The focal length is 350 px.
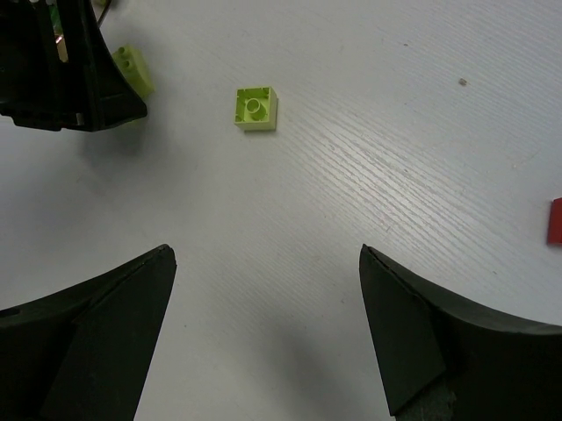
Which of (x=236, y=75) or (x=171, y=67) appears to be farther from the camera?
(x=171, y=67)

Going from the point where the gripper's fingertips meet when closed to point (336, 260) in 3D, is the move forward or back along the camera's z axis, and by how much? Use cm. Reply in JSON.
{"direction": "forward", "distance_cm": 13.4}

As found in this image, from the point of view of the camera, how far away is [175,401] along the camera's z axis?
311 mm

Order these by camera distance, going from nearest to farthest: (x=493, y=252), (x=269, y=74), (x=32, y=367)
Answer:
(x=32, y=367) < (x=493, y=252) < (x=269, y=74)

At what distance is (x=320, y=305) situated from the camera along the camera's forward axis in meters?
0.28

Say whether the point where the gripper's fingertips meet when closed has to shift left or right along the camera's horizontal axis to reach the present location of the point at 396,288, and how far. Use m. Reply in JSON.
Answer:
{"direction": "right", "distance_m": 0.041}

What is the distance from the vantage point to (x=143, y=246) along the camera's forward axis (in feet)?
1.10

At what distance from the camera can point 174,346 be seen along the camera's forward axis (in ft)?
1.04

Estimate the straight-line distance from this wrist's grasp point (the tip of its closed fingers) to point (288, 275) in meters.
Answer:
0.15

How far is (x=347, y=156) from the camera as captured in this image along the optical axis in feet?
0.94

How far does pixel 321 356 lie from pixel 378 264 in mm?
186

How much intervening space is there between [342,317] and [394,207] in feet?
0.32

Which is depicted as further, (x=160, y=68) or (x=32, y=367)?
(x=160, y=68)

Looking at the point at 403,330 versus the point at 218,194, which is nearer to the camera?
the point at 403,330

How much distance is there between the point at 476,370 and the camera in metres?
0.06

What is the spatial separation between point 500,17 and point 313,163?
0.18m

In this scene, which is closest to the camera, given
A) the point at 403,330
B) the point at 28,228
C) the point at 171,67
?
the point at 403,330

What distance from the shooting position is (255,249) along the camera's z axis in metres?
0.30

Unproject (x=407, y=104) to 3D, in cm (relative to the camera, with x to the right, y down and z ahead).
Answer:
(10.3, -9.0, 27.8)

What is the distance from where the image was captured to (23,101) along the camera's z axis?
25.1 cm

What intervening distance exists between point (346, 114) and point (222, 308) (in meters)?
0.20

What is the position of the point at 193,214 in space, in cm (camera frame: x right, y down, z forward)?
(-8.2, -0.1, 32.3)

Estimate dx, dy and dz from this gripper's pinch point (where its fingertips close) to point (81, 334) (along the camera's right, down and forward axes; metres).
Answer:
(-0.041, 0.011, -0.069)

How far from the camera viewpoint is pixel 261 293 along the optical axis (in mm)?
298

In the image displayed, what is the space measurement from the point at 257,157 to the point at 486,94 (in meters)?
0.19

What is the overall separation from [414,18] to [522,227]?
187 mm

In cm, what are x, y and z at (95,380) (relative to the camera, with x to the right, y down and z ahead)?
(-4.7, 4.2, 8.7)
